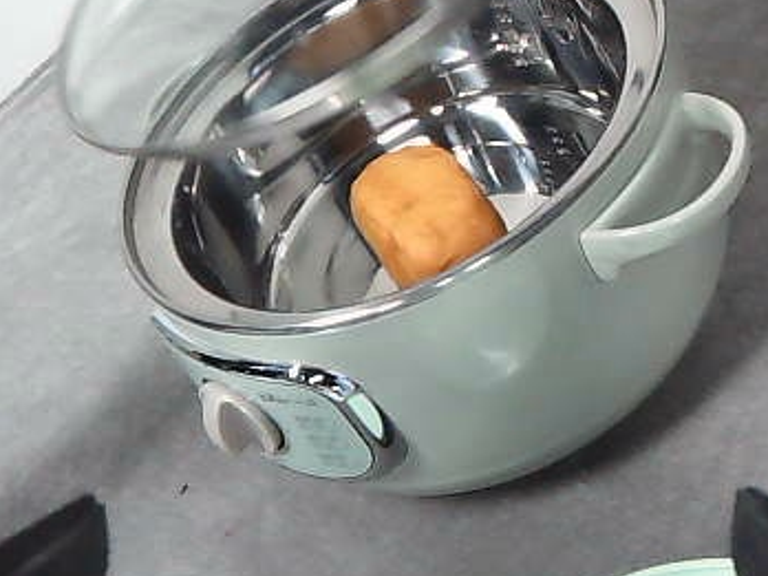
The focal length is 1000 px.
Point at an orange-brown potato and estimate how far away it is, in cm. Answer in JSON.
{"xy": [424, 212], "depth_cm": 41.0}
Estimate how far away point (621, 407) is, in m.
0.387
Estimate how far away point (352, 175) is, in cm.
50.5
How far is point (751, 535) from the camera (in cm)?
12.0
